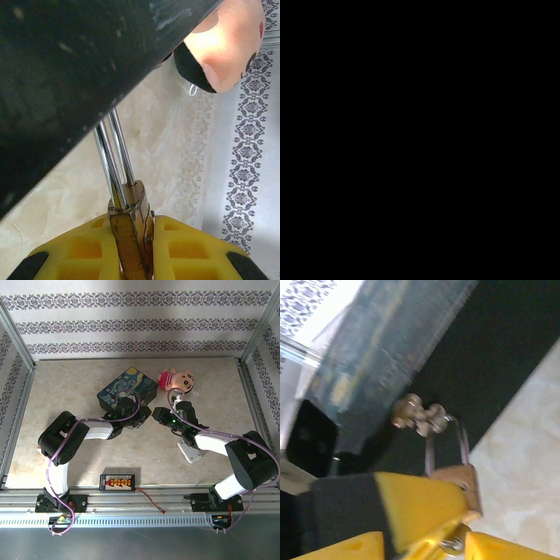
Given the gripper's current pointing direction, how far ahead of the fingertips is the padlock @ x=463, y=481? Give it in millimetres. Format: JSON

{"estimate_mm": 37}

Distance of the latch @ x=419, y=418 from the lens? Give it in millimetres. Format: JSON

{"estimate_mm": 165}

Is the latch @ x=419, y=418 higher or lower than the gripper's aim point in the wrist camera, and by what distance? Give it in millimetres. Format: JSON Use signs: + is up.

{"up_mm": 12}

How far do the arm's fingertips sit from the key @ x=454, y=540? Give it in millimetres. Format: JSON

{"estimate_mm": 36}

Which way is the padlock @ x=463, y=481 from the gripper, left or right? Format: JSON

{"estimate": "right"}

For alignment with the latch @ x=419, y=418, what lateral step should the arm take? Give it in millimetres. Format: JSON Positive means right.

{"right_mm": -4}

